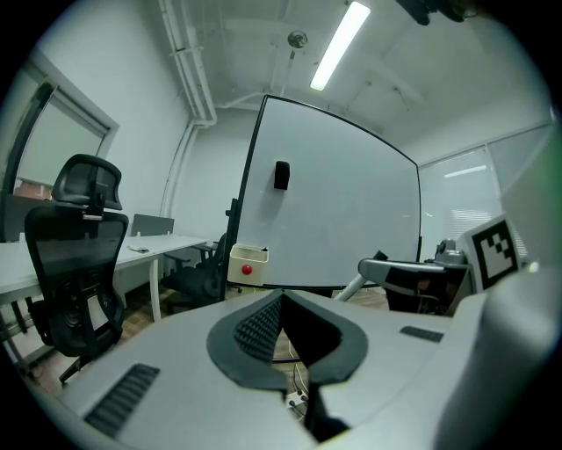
Measured from the camera, point <289, 206> is 51.4 centimeters away.
Measured from the camera, point <349, 218> is 56.7 centimeters away.
Measured from the camera, point <254, 186> is 49.3 centimeters away.
Measured from the camera, point <295, 301> is 8.3 centimeters away.
Measured from the camera, point <172, 126> is 134.8 centimeters away.
